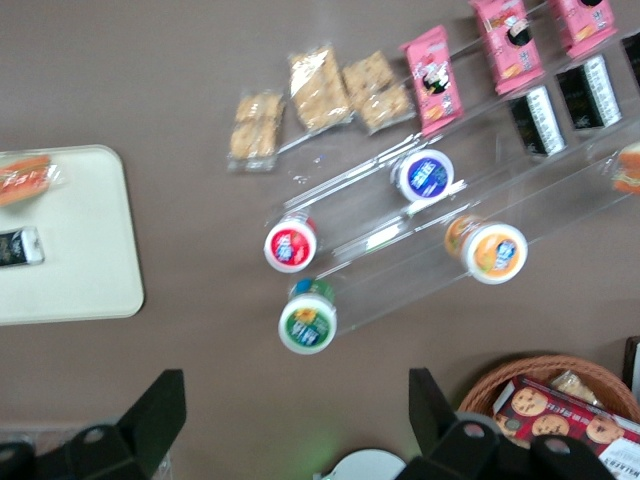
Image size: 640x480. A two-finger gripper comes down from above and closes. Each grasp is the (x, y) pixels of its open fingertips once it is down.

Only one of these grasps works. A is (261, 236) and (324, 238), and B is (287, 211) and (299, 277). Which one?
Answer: A

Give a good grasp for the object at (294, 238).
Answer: [[261, 243], [323, 244]]

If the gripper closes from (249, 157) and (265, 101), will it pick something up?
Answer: No

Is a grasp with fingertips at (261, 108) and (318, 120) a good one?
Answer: No

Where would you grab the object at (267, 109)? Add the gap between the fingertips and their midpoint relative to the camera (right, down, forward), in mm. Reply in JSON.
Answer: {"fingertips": [[229, 126], [285, 133]], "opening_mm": 81, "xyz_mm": [-95, -158, 550]}

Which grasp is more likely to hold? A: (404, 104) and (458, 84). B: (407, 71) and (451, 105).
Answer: A

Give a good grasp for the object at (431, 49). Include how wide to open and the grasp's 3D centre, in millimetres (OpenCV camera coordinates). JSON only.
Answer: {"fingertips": [[402, 94], [457, 83]], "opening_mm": 75, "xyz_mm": [141, -204, 515]}

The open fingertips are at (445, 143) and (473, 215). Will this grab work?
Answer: No

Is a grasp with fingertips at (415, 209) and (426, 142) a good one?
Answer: Yes

